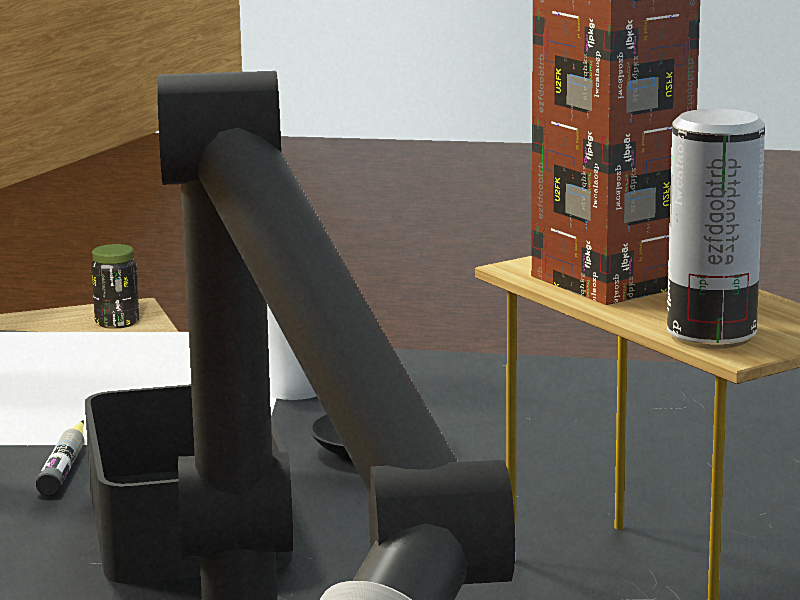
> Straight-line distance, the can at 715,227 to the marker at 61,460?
roughly 0.61 m
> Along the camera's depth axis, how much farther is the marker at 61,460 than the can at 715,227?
roughly 0.39 m
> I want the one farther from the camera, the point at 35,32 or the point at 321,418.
the point at 35,32
